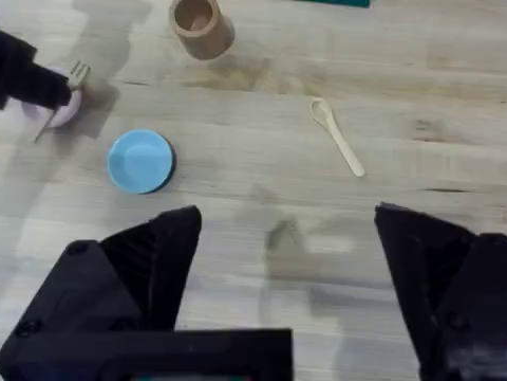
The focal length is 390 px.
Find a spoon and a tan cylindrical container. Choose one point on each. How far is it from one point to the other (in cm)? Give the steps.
Spoon: pixel (321, 111), depth ≈ 47.5 cm
Tan cylindrical container: pixel (202, 28), depth ≈ 47.3 cm
Gap in the image plane ≈ 17.8 cm
Depth gap = 47.5 - 47.3 = 0.2 cm
Total distance = √(gap in the image plane² + depth gap²) = √(17.8² + 0.2²) = 17.8 cm
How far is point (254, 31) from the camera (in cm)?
49.5
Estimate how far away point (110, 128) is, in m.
0.48
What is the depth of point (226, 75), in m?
0.49
